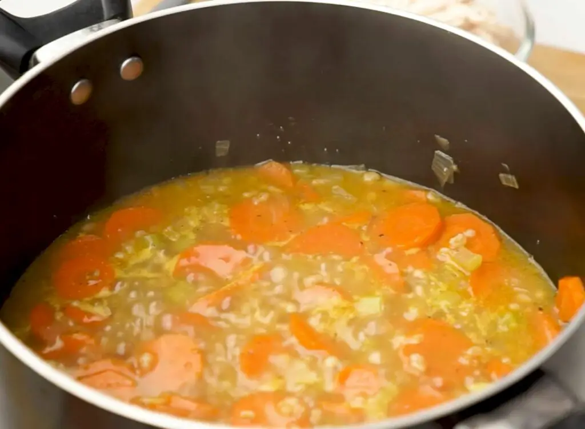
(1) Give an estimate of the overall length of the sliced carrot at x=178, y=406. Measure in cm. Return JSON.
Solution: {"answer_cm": 3.1}
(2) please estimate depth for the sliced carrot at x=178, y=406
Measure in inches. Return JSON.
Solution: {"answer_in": 15.5}
